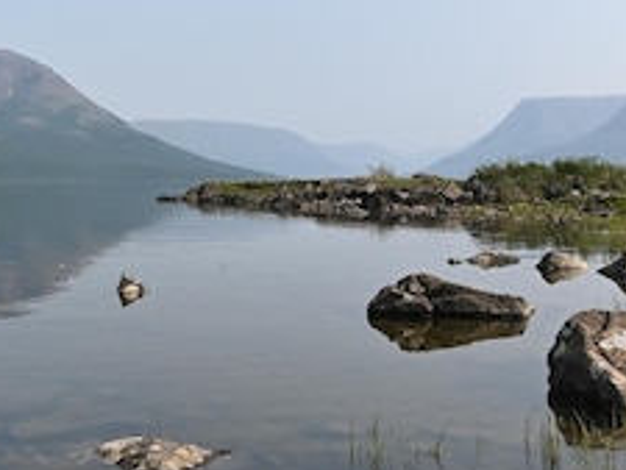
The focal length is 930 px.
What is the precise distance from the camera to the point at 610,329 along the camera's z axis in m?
17.7

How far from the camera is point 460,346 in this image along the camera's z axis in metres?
22.8

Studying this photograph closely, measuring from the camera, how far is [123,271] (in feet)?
134

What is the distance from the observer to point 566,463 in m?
13.5

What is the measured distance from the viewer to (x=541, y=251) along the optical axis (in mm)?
48184

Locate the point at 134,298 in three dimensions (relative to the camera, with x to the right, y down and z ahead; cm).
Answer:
(-599, 214, 3068)

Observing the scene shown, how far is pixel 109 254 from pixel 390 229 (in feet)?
76.2

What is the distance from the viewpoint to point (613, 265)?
117ft

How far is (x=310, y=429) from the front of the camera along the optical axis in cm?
1515

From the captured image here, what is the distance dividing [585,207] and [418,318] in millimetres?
50030

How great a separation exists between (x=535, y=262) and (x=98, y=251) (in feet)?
77.6

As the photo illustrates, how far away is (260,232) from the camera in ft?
213

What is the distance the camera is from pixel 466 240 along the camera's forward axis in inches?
2227

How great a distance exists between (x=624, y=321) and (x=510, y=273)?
64.1ft

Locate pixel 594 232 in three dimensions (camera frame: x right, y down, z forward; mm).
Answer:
(15408, -229, 56618)

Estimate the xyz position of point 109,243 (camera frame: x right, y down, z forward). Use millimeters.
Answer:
(-13079, 559, 58502)
